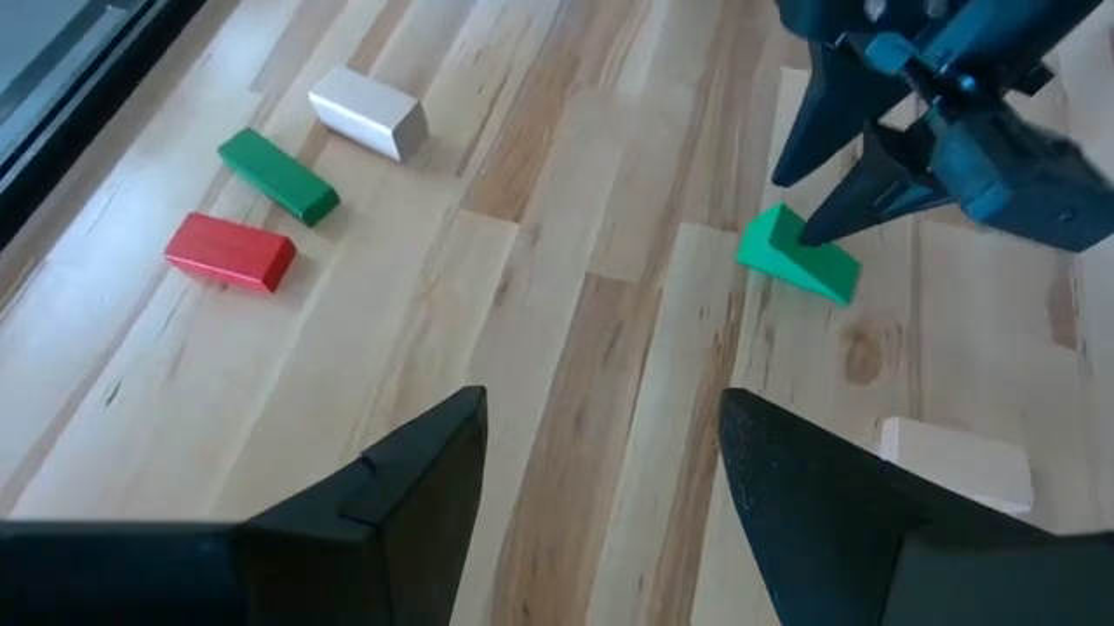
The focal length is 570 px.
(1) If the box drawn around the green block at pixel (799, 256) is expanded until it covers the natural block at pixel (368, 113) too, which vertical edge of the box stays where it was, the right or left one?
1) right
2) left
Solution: 1)
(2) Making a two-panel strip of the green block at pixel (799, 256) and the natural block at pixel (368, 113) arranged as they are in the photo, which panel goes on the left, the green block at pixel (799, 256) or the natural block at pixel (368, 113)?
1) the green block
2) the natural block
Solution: 2)
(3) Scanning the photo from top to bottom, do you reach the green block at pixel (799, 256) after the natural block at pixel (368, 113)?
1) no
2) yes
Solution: 2)
